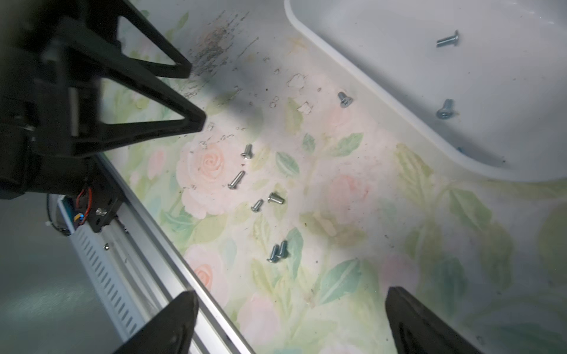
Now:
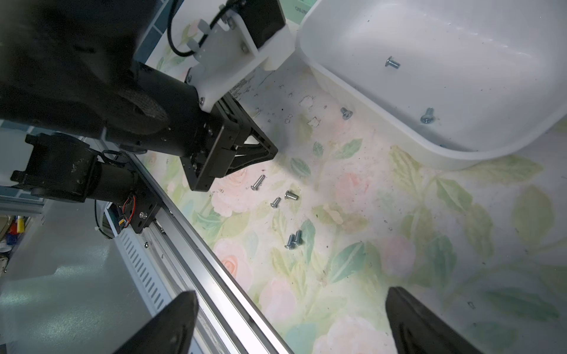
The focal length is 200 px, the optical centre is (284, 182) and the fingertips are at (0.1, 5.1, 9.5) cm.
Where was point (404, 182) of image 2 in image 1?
[411, 190]
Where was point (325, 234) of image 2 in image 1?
[315, 247]
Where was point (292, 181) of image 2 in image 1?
[278, 181]
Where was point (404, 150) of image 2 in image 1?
[412, 150]
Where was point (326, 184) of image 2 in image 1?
[318, 187]
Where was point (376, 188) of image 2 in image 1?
[378, 195]
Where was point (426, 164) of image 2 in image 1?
[439, 170]
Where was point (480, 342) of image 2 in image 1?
out of view
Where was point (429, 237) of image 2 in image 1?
[437, 258]
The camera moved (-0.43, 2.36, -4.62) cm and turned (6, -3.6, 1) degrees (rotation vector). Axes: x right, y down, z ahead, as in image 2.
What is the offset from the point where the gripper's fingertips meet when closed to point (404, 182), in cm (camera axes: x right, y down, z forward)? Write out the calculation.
In image 1: (411, 190)
Lens distortion: small
With the camera's turn undone = (411, 190) rotated by (-6, 3.6, -1) degrees = (431, 210)
Parallax in y = 210 - 182 = 28 px
Pixels from centre = 210 - 182 = 28 px
Depth = (focal length * move down - pixels from centre * move ahead) / parallax = (200 * 2.36 - 28 * (-4.62)) / 28 = (472 - (-129.36)) / 28 = 601.36 / 28 = 21.5 cm
Right of the camera = (x - centre x) * depth / focal length = (404 - 284) * 21.5 / 200 = 12.9 cm
Down from the camera = (y - centre y) * depth / focal length = (182 - 182) * 21.5 / 200 = 0.0 cm
From the fingertips = (right, down, depth) - fingertips = (12.9, 0.0, 21.5) - (0.1, 5.1, 9.5) = (12.8, -5.1, 12.0) cm
Would the fingertips close on that exact spot? no
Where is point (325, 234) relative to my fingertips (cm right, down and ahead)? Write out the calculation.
In image 1: (315, 247)
Lens distortion: small
With the camera's turn undone = (315, 247) rotated by (-6, 3.6, -1) degrees = (331, 271)
Parallax in y = 271 - 234 = 37 px
Pixels from centre = 271 - 182 = 89 px
Depth = (focal length * move down - pixels from centre * move ahead) / parallax = (200 * 2.36 - 89 * (-4.62)) / 37 = (472 - (-411.18)) / 37 = 883.18 / 37 = 23.9 cm
Right of the camera ~ 4.9 cm
Down from the camera ~ 5.8 cm
From the fingertips = (right, down, depth) - fingertips = (4.9, 5.8, 23.9) - (0.1, 5.1, 9.5) = (4.8, 0.7, 14.4) cm
Would the fingertips close on that exact spot? no
